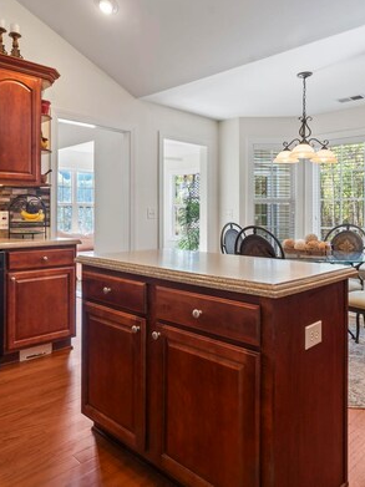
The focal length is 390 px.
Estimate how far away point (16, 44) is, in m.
3.32
